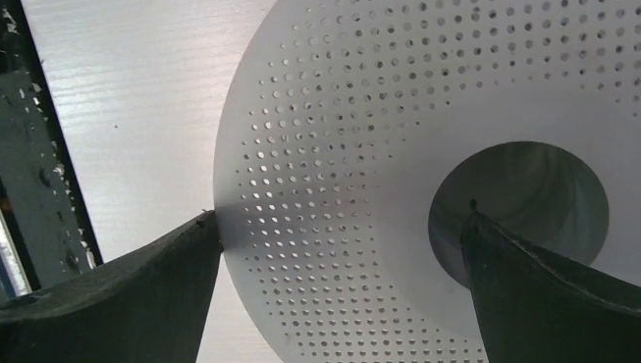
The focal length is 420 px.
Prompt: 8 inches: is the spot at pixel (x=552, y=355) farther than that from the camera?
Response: No.

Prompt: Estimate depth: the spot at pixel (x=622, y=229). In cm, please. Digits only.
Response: 12.0

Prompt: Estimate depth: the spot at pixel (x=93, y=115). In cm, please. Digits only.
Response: 21.6

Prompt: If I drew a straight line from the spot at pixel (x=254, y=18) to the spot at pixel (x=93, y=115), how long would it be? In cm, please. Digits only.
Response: 9.8

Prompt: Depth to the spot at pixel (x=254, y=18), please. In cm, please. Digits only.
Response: 18.5

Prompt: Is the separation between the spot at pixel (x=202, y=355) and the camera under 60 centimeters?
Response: Yes.

